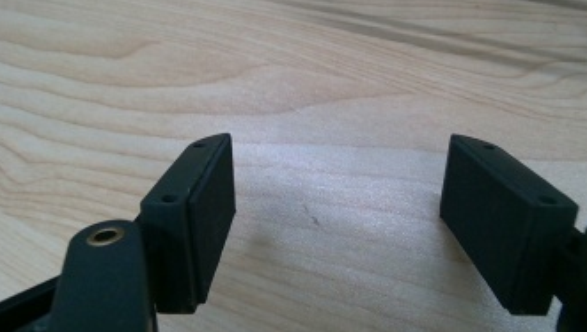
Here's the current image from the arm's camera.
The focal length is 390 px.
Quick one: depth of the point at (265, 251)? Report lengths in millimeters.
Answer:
112
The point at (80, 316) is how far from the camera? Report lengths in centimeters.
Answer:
5.1
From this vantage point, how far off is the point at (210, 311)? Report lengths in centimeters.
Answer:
10.7
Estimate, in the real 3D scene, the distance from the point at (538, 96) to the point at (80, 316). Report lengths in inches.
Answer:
5.3
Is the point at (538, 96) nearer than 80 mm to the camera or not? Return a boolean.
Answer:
False
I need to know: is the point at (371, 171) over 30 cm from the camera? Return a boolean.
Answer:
False
